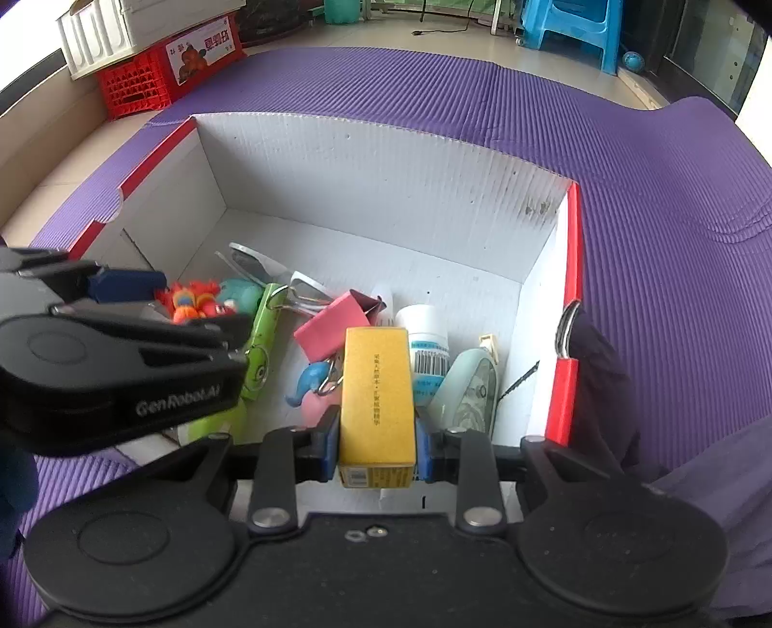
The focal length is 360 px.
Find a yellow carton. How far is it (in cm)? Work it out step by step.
Position in the image: (377, 386)
Opposite edges: (376, 489), (382, 327)
Size in the image = √((382 - 376)² + (489 - 327)²) = 162 px
Actual size ≈ 6.7 cm
Depth = focal length × actual size / size in the image = 360 × 6.7 / 162 = 14.9 cm
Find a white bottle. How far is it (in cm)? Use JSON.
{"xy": [425, 338], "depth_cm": 21.1}
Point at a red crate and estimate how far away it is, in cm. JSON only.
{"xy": [140, 87], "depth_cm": 52.1}
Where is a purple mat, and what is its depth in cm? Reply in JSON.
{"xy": [651, 192], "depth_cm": 38.4}
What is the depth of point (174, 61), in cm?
51.4
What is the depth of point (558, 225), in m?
0.18
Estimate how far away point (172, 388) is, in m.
0.09
